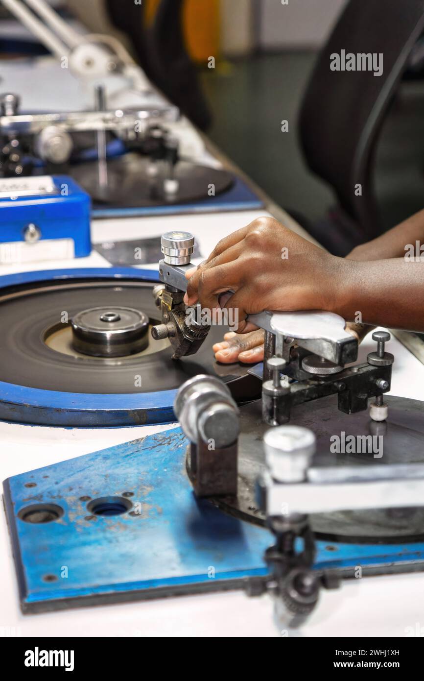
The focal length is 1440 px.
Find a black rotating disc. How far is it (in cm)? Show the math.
Position in the image: (147, 186)
Endpoints: (69, 174), (231, 183)
Size in pixels = √((231 - 69)² + (183 - 174)²) = 162 px
Real size ≈ 24.4 cm
Depth = focal length · real size / size in pixels = 1440 · 24.4 / 162 = 216.9 cm
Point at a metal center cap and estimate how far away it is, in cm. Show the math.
Position in the image: (109, 331)
Endpoints: (72, 332), (148, 330)
Size in pixels = √((148 - 72)² + (332 - 330)²) = 76 px
Real size ≈ 7.9 cm
Depth = focal length · real size / size in pixels = 1440 · 7.9 / 76 = 149.7 cm
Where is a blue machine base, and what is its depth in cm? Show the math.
Position in the image: (201, 206)
Endpoints: (91, 214), (258, 197)
Size in pixels = √((258 - 91)² + (214 - 197)²) = 168 px
Real size ≈ 24.3 cm
Depth = focal length · real size / size in pixels = 1440 · 24.3 / 168 = 208.3 cm
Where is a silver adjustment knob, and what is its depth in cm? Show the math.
Position in the image: (289, 452)
Endpoints: (286, 481), (291, 425)
Size in pixels = √((291 - 286)² + (481 - 425)²) = 56 px
Real size ≈ 3.9 cm
Depth = focal length · real size / size in pixels = 1440 · 3.9 / 56 = 100.3 cm
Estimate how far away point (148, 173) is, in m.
2.21
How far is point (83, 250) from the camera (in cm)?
182.6
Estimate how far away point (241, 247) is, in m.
1.28
